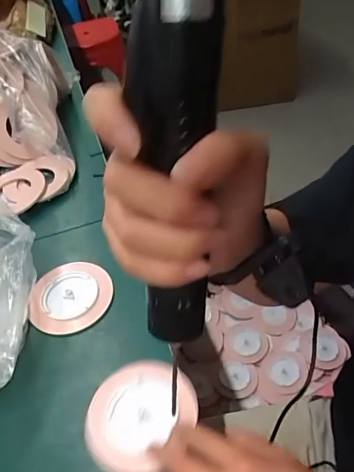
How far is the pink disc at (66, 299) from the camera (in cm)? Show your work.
Endpoints: (30, 298), (112, 298)
True span ≈ 9.9 cm
Apparent span = 112 - 30 = 82 px
Focal length ≈ 430 px
Distance = focal length · true span / apparent span = 430 · 9.9 / 82 = 51.9 cm
